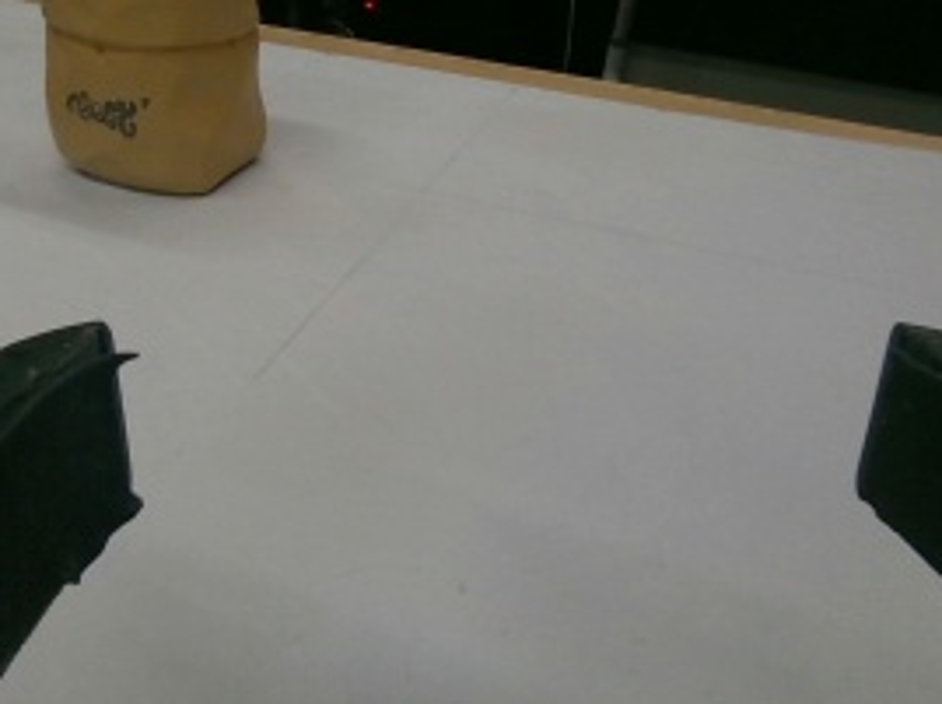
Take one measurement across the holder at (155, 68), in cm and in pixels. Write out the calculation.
True size ≈ 7.7 cm
Edges: (48, 56), (258, 42)
Size in pixels = √((258 − 48)² + (56 − 42)²) = 210 px
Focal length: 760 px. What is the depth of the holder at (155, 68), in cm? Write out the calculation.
Distance = focal length × true size ÷ size in pixels = 760 × 7.7 ÷ 210 = 27.9 cm
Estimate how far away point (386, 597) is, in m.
0.159
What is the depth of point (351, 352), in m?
0.225
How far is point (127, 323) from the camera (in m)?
0.230
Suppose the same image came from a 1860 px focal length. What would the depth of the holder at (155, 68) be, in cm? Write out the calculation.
Distance = focal length × true size ÷ size in pixels = 1860 × 7.7 ÷ 210 = 68.2 cm
